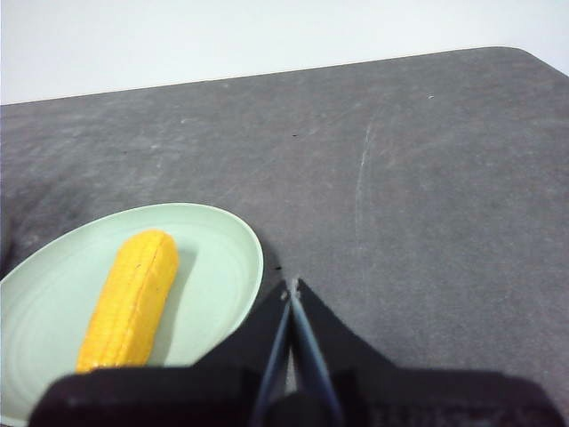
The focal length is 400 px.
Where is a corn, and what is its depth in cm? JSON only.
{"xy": [125, 319], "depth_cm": 23.8}
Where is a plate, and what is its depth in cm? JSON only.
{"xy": [50, 293], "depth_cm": 31.5}
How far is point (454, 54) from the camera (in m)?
0.710
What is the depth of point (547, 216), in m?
0.322
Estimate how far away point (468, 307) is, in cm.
26.0
